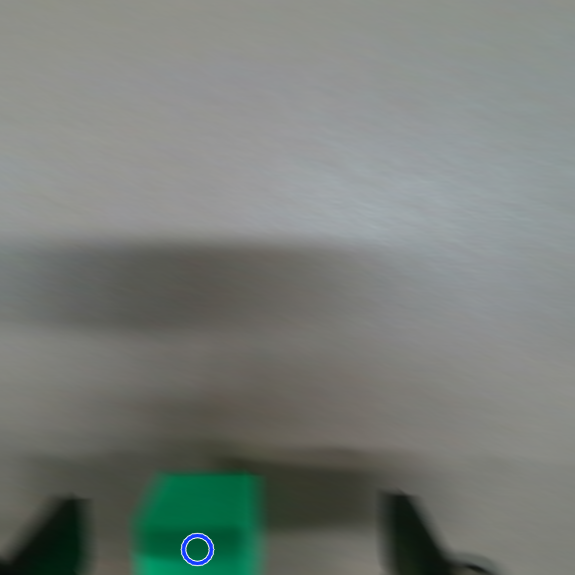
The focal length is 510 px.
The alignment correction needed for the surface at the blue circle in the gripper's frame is 0.4 in to the left and 0.2 in down.
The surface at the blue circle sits 5.9 in from the camera.
